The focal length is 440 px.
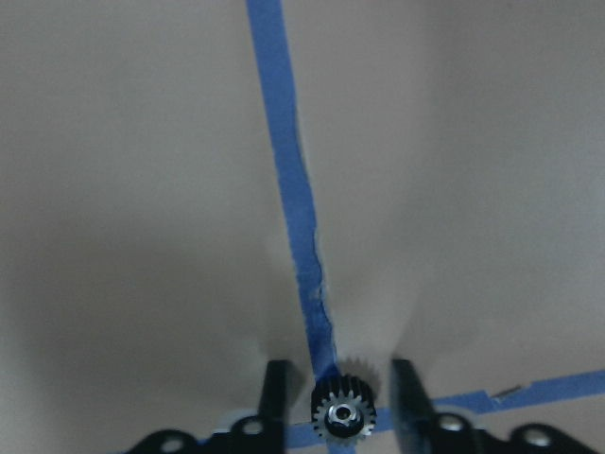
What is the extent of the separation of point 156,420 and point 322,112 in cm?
12.3

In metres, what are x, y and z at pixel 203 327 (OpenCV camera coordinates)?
(-0.035, 0.034, 0.150)

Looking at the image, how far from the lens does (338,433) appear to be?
11.0 cm

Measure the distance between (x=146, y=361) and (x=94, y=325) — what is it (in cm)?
2.1

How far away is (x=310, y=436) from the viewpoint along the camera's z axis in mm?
108

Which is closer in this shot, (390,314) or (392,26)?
(392,26)

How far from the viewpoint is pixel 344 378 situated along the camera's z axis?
148mm

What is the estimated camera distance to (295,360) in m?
0.154

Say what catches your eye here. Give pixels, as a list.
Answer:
- small black bearing gear [342,414]

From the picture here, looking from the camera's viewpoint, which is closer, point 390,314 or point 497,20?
point 497,20

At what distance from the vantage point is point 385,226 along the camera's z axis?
0.143 meters

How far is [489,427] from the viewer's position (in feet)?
0.532

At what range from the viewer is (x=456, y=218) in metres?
0.143

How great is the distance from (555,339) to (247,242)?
4.46 inches

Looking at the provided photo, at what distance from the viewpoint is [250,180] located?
0.455ft

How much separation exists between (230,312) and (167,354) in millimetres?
27

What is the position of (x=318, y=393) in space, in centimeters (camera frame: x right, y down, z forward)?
(0.4, 5.4, 14.4)
